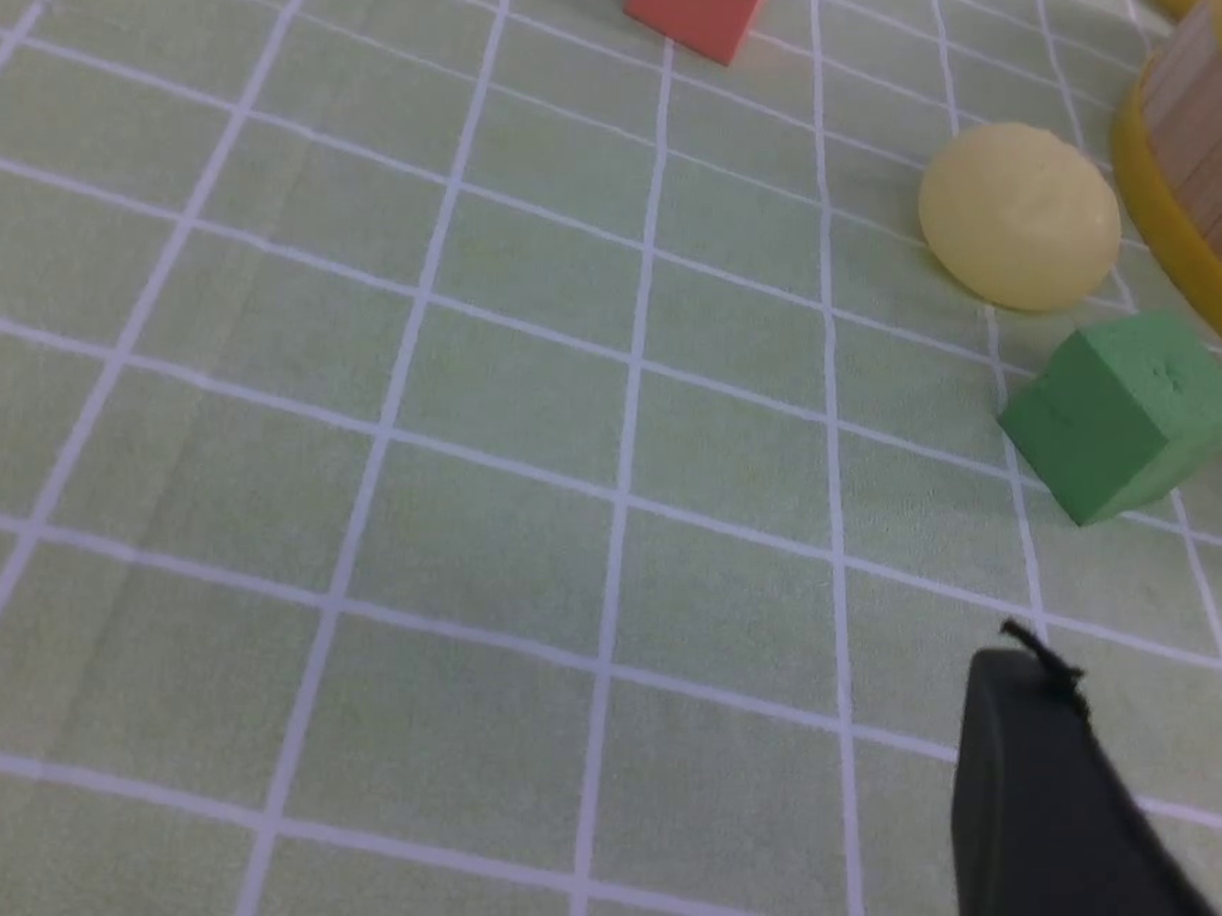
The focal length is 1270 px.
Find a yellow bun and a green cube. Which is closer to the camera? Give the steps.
Yellow bun: pixel (1014, 199), depth ≈ 32.8 cm
Green cube: pixel (1133, 406), depth ≈ 28.1 cm
Depths: 28.1 < 32.8
Closer: green cube
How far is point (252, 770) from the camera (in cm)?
19.2
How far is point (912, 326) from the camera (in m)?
0.326
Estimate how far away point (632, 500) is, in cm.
25.3
